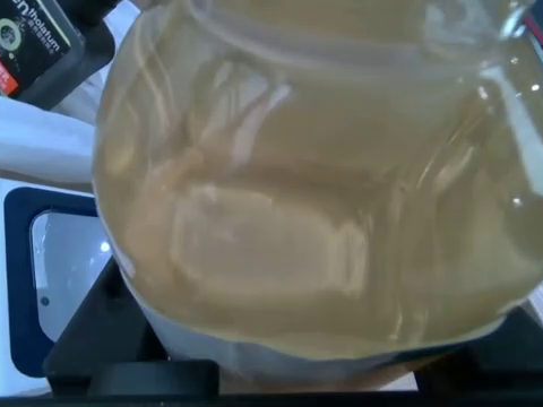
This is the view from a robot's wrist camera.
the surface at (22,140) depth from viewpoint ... 6.5 inches
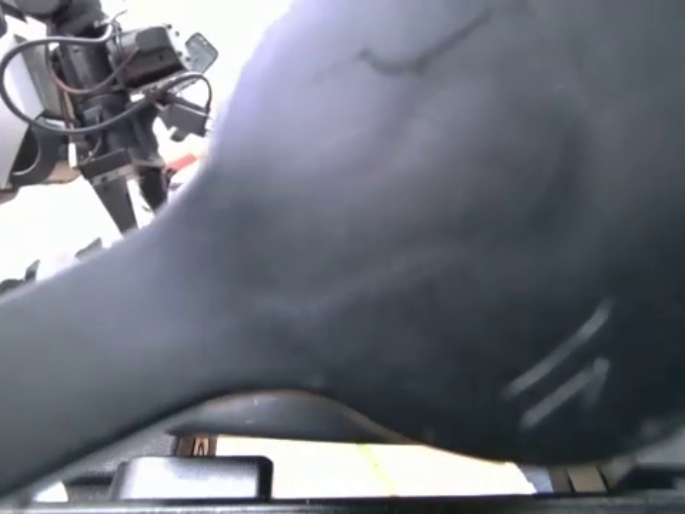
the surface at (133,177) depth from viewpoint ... 17.1 inches
